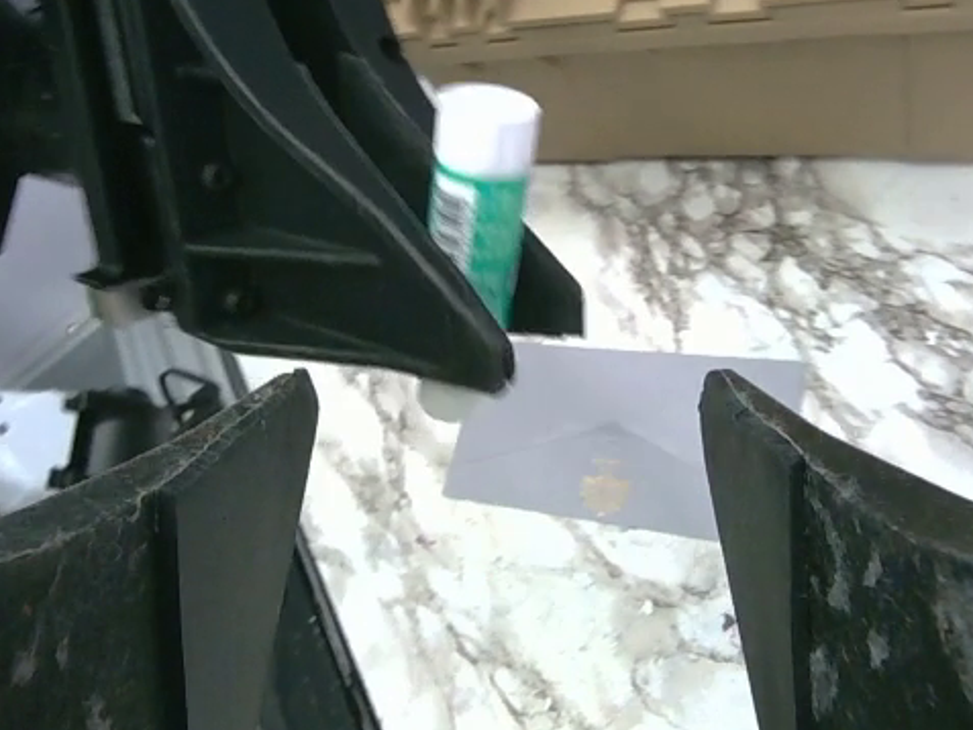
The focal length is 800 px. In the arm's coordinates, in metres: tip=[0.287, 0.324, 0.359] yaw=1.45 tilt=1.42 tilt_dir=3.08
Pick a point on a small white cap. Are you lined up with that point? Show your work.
Small white cap: at (486, 125)
Going straight down, the gripper lands at: (763, 629)
Gap right in the image ≈ 0.006 m, ignoring height (the point only appears left of the landing spot because of the viewpoint)
Gap up in the image ≈ 0.043 m
Image right, in the arm's axes = (cos(yaw), sin(yaw)) = (cos(1.45), sin(1.45)) = (0.121, 0.993)
Image up, in the arm's axes = (-sin(yaw), cos(yaw)) = (-0.993, 0.121)
Move = gap right * image right + gap up * image up = 0.006 * (0.121, 0.993) + 0.043 * (-0.993, 0.121) = (-0.042, 0.011) m
Goal = tip + move = (0.287, 0.324) + (-0.042, 0.011) = (0.245, 0.335) m
Length of the move = sqrt((-0.042)^2 + 0.011^2) = 0.043 m
Lined up (within 0.02 m)? 0.043 >= 0.02, so no
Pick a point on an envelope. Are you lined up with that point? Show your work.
Envelope: at (592, 437)
Going straight down, the gripper lands at: (763, 629)
Gap right in the image ≈ -0.089 m
Gap up in the image ≈ 0.120 m
Image right, in the arm's axes = (cos(yaw), sin(yaw)) = (cos(1.45), sin(1.45)) = (0.121, 0.993)
Image up, in the arm's axes = (-sin(yaw), cos(yaw)) = (-0.993, 0.121)
Move = gap right * image right + gap up * image up = -0.089 * (0.121, 0.993) + 0.120 * (-0.993, 0.121) = (-0.130, -0.074) m
Goal = tip + move = (0.287, 0.324) + (-0.130, -0.074) = (0.157, 0.250) m
Length of the move = sqrt((-0.130)^2 + (-0.074)^2) = 0.150 m
Lined up (within 0.02 m)? 0.150 >= 0.02, so no
